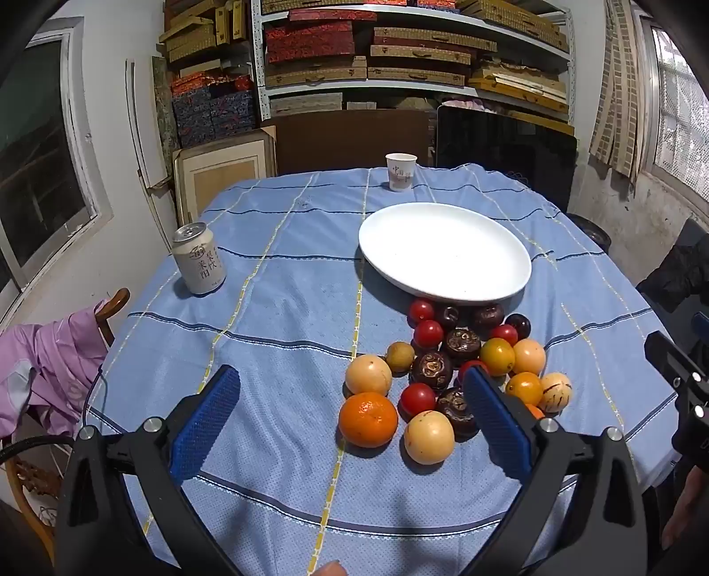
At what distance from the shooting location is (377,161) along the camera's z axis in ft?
4.40

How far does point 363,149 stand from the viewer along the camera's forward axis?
51.32 inches

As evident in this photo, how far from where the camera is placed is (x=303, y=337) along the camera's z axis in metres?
0.29

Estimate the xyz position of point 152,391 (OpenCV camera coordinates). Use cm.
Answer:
(-21.8, 10.9, 22.7)

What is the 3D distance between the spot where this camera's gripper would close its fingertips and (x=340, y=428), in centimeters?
9.0

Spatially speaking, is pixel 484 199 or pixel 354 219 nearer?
pixel 354 219

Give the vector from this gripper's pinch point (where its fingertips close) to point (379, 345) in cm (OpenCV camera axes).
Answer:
(3.1, 2.1, 14.9)

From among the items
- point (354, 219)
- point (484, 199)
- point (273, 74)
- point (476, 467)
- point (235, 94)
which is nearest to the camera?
point (476, 467)

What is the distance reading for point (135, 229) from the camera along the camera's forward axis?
1.07m

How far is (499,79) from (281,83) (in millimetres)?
1171

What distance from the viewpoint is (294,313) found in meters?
0.32

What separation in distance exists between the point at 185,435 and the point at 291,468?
15.6cm

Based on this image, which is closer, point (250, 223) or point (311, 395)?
point (311, 395)

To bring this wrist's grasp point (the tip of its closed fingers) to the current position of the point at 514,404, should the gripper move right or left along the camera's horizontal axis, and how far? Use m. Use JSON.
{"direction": "right", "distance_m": 0.055}

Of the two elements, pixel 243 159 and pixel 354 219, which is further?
pixel 243 159

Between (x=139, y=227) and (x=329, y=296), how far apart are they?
4.518ft

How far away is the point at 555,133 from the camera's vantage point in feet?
3.50

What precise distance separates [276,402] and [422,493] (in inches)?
5.90

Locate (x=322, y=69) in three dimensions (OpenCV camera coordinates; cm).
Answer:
(-14.2, -112.7, 103.3)

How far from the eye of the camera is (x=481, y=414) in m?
0.09

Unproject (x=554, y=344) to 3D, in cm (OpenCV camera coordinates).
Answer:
(23.6, 6.0, 24.7)

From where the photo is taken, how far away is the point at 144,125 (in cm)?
94.6

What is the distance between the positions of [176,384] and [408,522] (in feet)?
0.85

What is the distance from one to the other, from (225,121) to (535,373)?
1734mm

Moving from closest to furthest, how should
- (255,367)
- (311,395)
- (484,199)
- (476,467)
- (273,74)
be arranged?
(476,467) < (311,395) < (255,367) < (484,199) < (273,74)

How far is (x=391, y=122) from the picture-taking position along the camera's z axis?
122.2 cm

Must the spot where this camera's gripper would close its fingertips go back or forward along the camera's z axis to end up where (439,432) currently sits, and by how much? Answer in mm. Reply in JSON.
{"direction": "forward", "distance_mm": 38}
